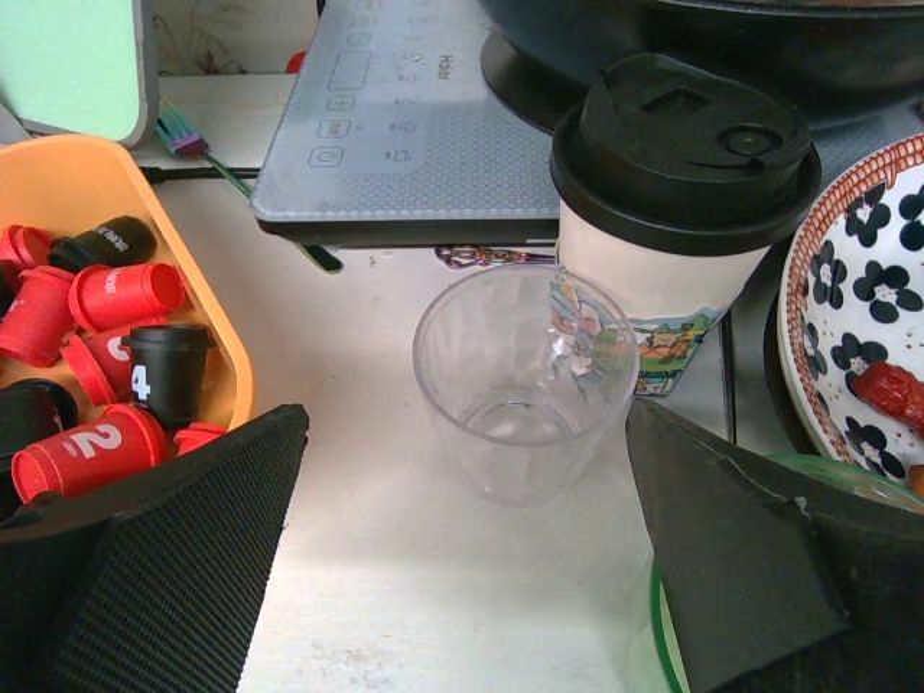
camera range to the fork (centimetres) = 37.1
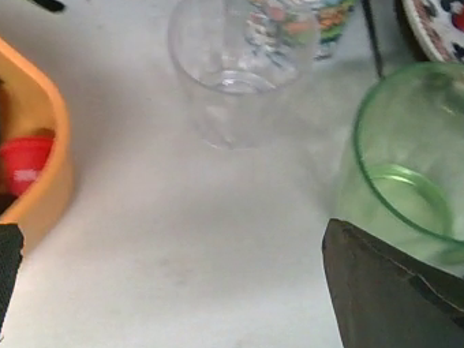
camera range to the green cup (centimetres) = 27.1
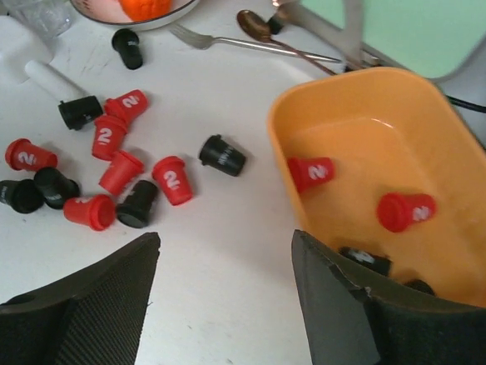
camera range to the fork (centimetres) = 43.0
